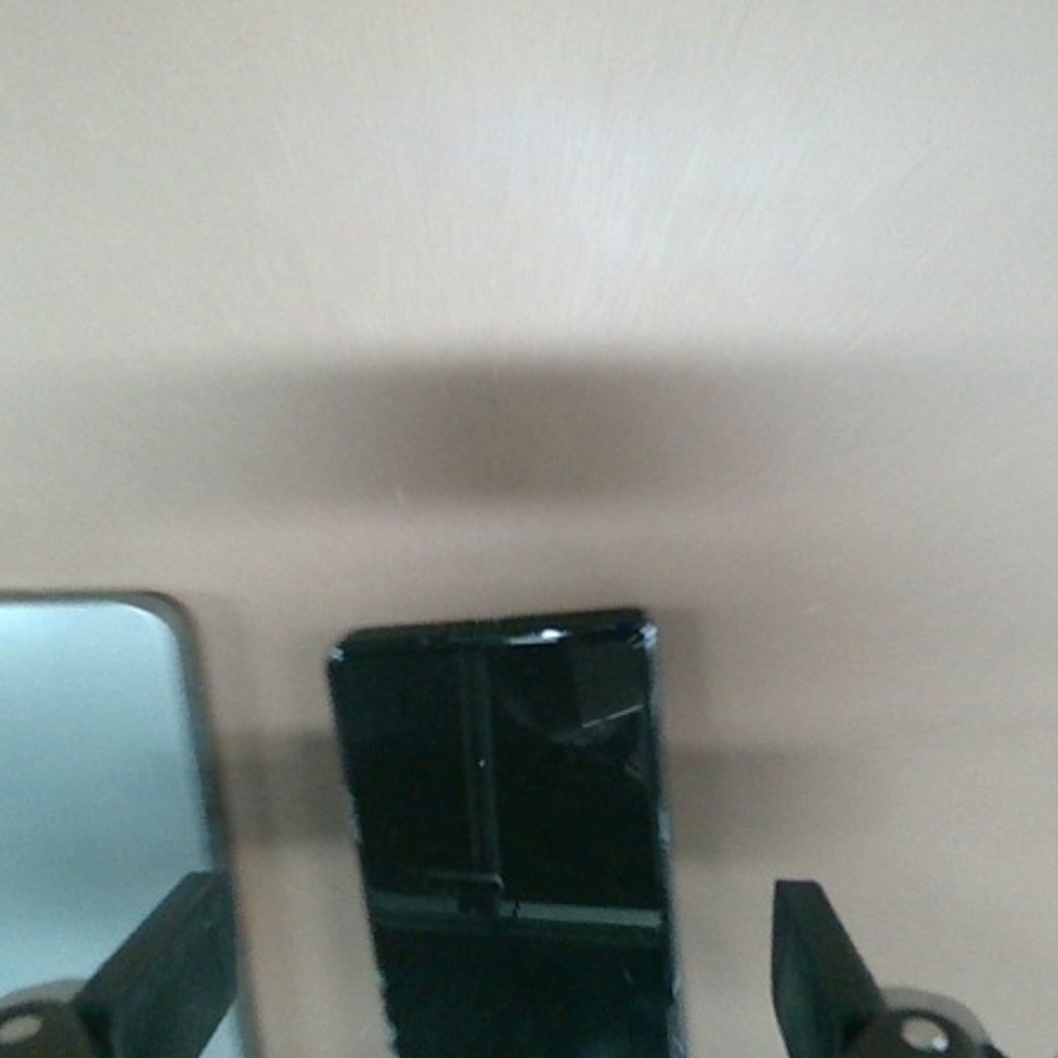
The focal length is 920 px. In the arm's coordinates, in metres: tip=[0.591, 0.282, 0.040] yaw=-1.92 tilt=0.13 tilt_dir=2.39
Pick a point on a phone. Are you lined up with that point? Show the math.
Phone: pixel (512, 803)
Spot straight below the gripper: (528, 817)
Error right in the image ≈ -0.003 m
Error up in the image ≈ 0.003 m
Image right, in the arm's axes = (cos(yaw), sin(yaw)) = (cos(-1.92), sin(-1.92)) = (-0.342, -0.940)
Image up, in the arm's axes = (-sin(yaw), cos(yaw)) = (0.940, -0.342)
Move = error right × image right + error up × image up = -0.003 × (-0.342, -0.940) + 0.003 × (0.940, -0.342) = (0.004, 0.002) m
New position = tip + move = (0.591, 0.282) + (0.004, 0.002) = (0.595, 0.284) m
Length of the move = √(0.004² + 0.002²) = 0.004 m
Lined up (within 0.02 m)? 0.004 < 0.02, so yes
